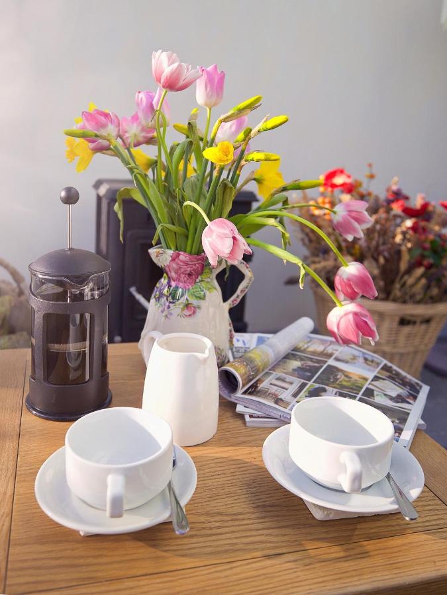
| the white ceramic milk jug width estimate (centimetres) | 8 |
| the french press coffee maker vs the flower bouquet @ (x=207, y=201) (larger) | flower bouquet |
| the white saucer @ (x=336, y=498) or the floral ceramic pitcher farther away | floral ceramic pitcher |
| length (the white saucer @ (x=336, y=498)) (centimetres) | 16 |
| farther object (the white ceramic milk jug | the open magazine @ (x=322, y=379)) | open magazine |
